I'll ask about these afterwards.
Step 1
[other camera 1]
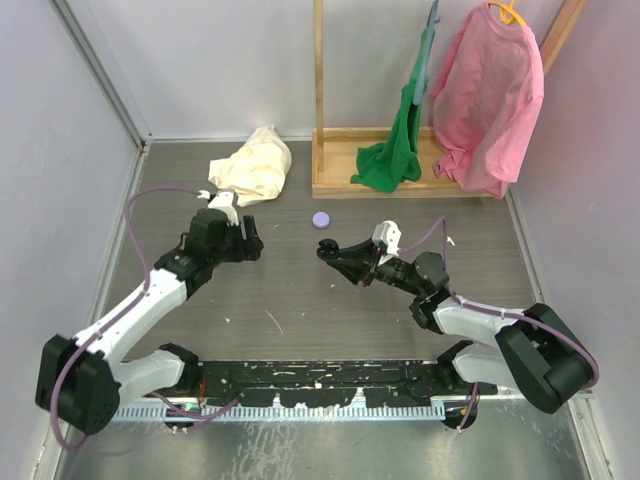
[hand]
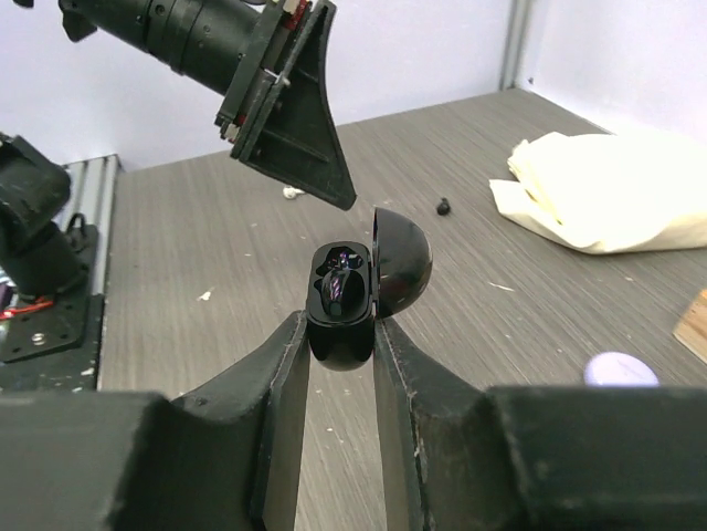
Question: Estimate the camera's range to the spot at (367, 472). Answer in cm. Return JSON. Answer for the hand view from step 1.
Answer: {"value_cm": 29.6}

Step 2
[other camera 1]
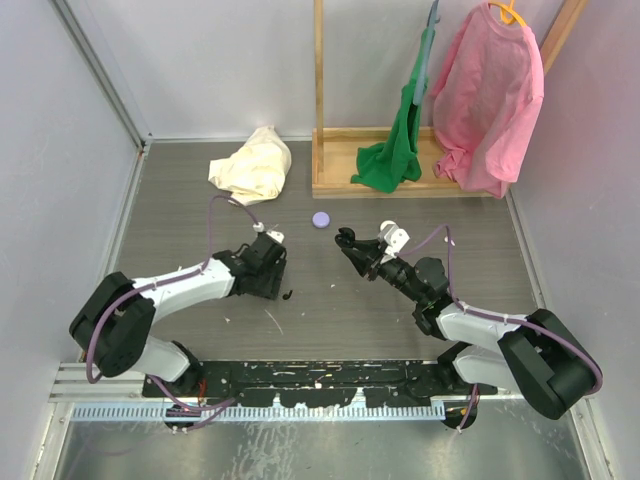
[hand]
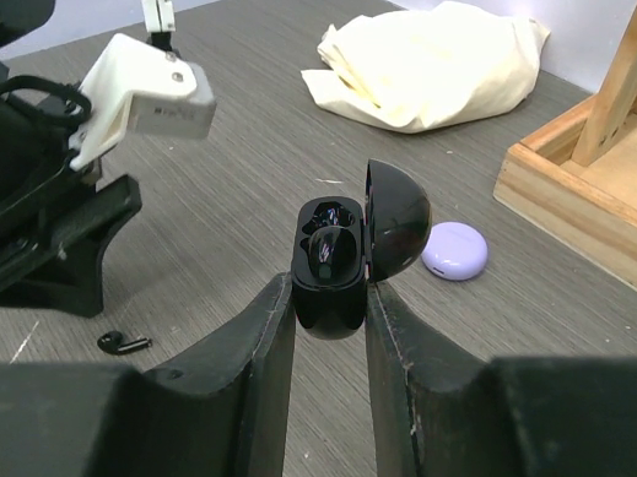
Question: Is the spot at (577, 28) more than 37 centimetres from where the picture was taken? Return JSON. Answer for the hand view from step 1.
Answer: {"value": true}

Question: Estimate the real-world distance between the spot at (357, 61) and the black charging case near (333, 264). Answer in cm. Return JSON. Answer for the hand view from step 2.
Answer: {"value_cm": 41.5}

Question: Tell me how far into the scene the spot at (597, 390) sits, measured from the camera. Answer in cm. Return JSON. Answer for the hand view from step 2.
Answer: {"value_cm": 3.2}

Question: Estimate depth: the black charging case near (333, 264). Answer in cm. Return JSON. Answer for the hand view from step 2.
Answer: {"value_cm": 12.6}

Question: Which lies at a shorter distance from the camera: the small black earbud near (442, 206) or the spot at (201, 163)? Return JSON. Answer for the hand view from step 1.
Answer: {"value": "small black earbud near (442, 206)"}

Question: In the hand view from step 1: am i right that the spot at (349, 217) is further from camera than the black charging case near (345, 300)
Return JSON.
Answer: {"value": true}

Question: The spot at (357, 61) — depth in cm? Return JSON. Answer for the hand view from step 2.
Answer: {"value_cm": 49.3}

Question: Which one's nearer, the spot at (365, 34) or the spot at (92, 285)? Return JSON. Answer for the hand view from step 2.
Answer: {"value": "spot at (92, 285)"}

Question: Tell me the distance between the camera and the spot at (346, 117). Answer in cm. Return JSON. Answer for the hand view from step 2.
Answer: {"value_cm": 49.4}

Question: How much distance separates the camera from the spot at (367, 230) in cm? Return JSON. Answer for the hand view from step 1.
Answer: {"value_cm": 49.8}

